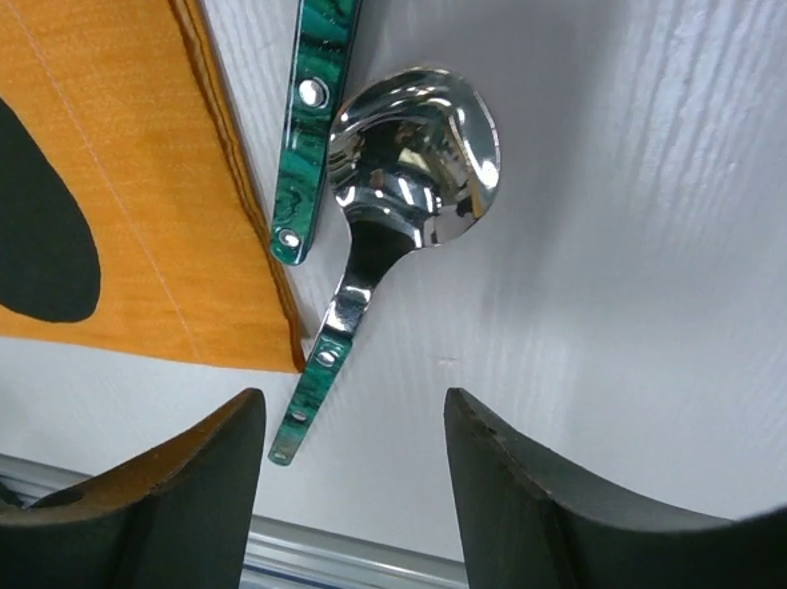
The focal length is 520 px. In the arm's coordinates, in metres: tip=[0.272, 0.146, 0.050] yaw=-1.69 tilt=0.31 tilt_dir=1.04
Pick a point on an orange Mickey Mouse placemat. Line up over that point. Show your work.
Orange Mickey Mouse placemat: pixel (104, 225)
Going straight down, the gripper lands at: (385, 312)
Offset right in the image ≈ -0.099 m
Offset up in the image ≈ 0.017 m
Image right, in the arm's axes = (cos(yaw), sin(yaw)) = (cos(-1.69), sin(-1.69)) = (-0.119, -0.993)
Image up, in the arm's axes = (-sin(yaw), cos(yaw)) = (0.993, -0.119)
Move = offset right · image right + offset up · image up = -0.099 · (-0.119, -0.993) + 0.017 · (0.993, -0.119) = (0.029, 0.096) m
Goal = tip + move = (0.272, 0.146) + (0.029, 0.096) = (0.301, 0.242) m
Length of the move = √(0.029² + 0.096²) = 0.100 m
Lined up before moving (within 0.02 m)? 0.100 ≥ 0.02, so no
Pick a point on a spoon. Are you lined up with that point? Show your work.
Spoon: pixel (412, 143)
Going straight down, the gripper lands at: (385, 312)
Offset right in the image ≈ 0.007 m
Offset up in the image ≈ 0.064 m
Image right, in the arm's axes = (cos(yaw), sin(yaw)) = (cos(-1.69), sin(-1.69)) = (-0.119, -0.993)
Image up, in the arm's axes = (-sin(yaw), cos(yaw)) = (0.993, -0.119)
Move = offset right · image right + offset up · image up = 0.007 · (-0.119, -0.993) + 0.064 · (0.993, -0.119) = (0.063, -0.015) m
Goal = tip + move = (0.272, 0.146) + (0.063, -0.015) = (0.335, 0.131) m
Length of the move = √(0.063² + (-0.015)²) = 0.065 m
Lined up (within 0.02 m)? 0.065 ≥ 0.02, so no
